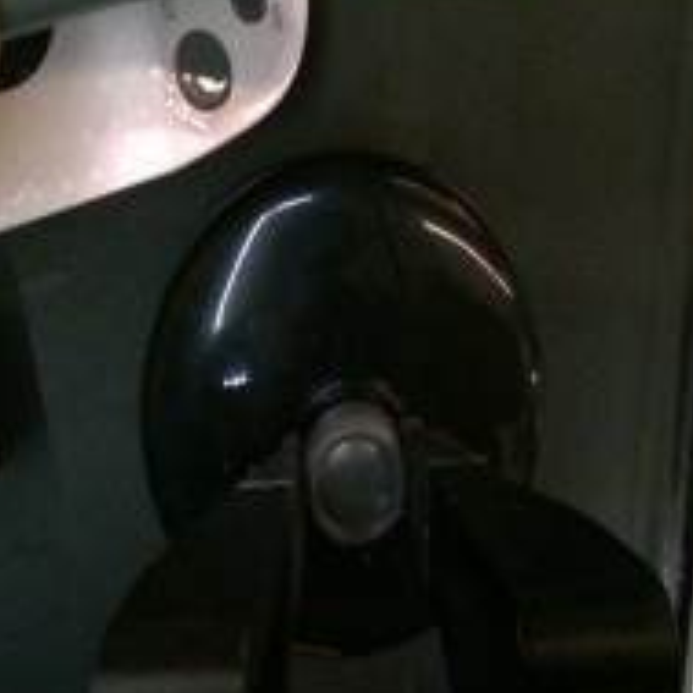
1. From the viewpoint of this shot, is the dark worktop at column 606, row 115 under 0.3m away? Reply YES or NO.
YES
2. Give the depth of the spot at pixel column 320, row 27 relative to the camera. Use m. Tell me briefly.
Around 0.166m.
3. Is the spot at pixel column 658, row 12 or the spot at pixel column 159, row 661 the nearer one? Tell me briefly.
Closer: the spot at pixel column 159, row 661
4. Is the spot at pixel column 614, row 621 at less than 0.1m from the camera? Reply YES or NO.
YES
